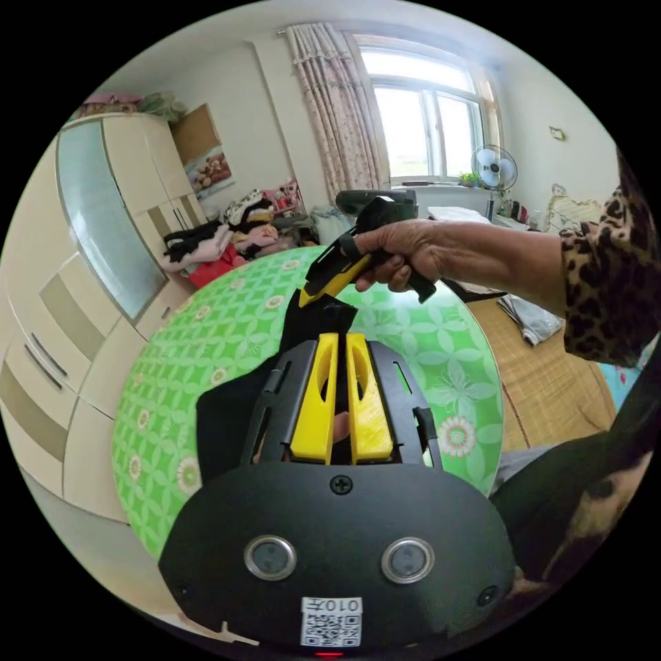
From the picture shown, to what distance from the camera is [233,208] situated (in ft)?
4.777

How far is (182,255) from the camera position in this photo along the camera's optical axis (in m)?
0.968

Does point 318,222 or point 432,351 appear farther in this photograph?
point 318,222

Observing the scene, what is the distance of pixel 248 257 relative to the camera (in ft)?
5.350

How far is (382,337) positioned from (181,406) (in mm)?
528

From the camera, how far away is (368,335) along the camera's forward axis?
0.433m

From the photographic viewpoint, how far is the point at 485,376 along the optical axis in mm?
299

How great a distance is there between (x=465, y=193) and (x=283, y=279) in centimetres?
277.4

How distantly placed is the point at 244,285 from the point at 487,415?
0.870 m

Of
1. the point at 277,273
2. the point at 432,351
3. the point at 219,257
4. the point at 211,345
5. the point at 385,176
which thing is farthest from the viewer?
the point at 385,176

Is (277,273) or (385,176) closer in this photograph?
(277,273)

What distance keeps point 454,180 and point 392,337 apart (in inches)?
114.91

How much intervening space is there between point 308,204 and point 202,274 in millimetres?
1407

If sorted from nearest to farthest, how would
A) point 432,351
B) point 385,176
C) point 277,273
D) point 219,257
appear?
point 432,351, point 277,273, point 219,257, point 385,176

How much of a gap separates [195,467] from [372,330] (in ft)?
1.605

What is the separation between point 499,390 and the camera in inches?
10.74

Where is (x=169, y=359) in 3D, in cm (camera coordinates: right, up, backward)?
(-56.7, -7.5, -52.8)

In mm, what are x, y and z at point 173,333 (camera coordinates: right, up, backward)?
(-647, 15, -630)

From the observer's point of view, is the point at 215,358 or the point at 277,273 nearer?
the point at 215,358

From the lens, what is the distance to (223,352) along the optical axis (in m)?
0.491

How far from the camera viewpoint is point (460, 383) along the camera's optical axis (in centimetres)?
30.6

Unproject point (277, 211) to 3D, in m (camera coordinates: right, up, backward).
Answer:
(-0.610, 1.384, -1.827)

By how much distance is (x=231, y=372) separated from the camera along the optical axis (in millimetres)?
435
